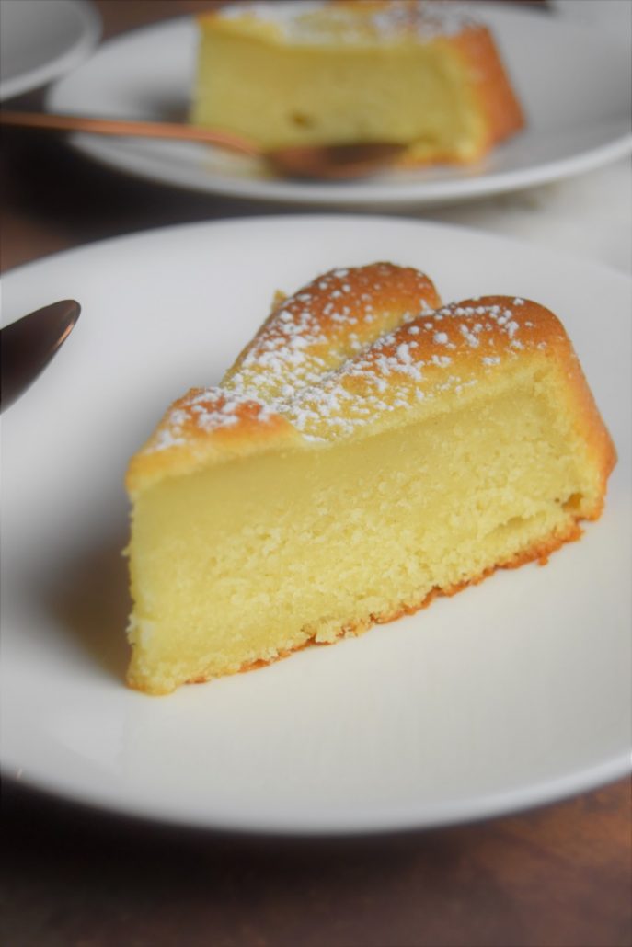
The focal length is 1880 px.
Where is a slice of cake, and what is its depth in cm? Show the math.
Position in the image: (354, 473)
Endpoints: (134, 594), (574, 355)
Size in pixels = √((574 − 134)² + (594 − 355)²) = 501 px
Actual size ≈ 10.0 cm
Depth = focal length × actual size / size in pixels = 1880 × 10.0 / 501 = 37.5 cm
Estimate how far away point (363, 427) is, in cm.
36.6
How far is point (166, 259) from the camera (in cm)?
47.0
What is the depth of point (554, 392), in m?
0.39
